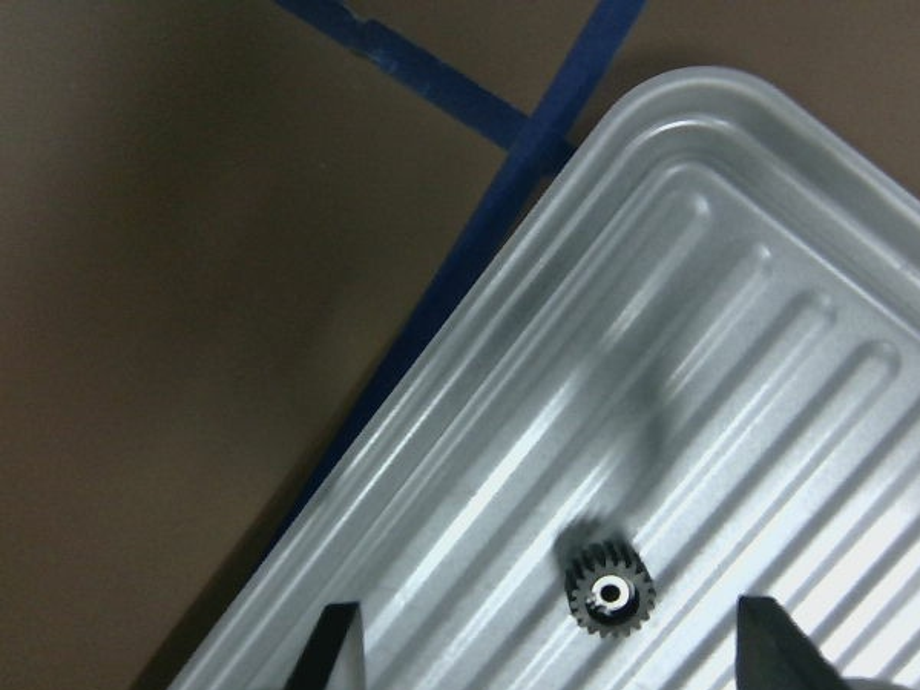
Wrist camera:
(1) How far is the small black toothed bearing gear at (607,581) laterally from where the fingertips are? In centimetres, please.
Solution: 1.6 cm right
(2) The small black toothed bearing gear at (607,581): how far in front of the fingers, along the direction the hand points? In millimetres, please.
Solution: 16 mm
